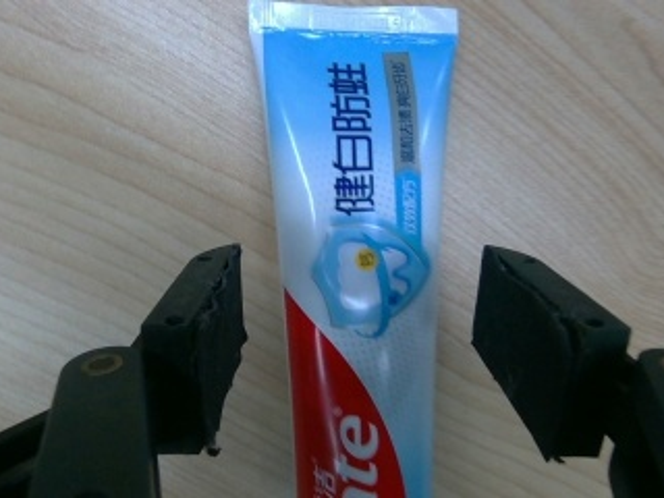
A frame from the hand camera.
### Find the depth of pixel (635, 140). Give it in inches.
5.6 in.

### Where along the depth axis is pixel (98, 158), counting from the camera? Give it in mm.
131 mm.

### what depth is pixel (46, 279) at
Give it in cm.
13.3 cm.

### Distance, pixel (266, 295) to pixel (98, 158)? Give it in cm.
6.4 cm.

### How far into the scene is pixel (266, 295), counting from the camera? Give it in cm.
13.9 cm.

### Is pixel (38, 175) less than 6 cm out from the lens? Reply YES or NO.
NO.

